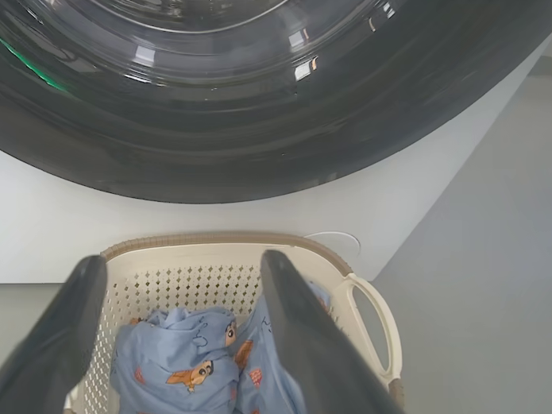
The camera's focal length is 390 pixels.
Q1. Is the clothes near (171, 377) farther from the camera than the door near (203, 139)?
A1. Yep.

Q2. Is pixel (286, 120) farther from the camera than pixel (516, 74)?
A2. Nope.

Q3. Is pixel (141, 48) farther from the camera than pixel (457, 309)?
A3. Nope.

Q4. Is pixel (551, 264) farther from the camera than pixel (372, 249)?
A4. Yep.

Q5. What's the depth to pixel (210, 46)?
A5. Roughly 29.8 centimeters.

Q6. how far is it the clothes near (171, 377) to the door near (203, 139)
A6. Roughly 22.3 centimeters.

